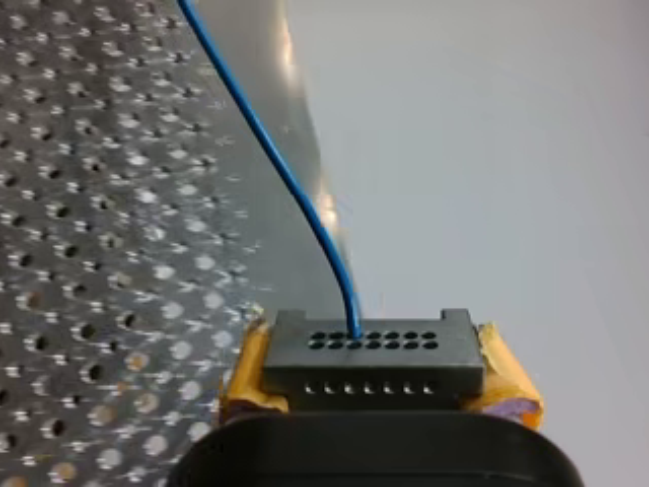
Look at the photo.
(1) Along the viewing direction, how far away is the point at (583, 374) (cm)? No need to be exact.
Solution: 35 cm
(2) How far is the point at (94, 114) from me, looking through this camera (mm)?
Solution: 316 mm
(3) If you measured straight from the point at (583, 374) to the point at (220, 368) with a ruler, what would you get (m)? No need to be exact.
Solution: 0.21 m
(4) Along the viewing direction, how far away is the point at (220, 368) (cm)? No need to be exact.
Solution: 30 cm
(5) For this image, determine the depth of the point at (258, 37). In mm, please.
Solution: 343 mm
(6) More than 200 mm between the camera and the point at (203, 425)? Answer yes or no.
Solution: yes
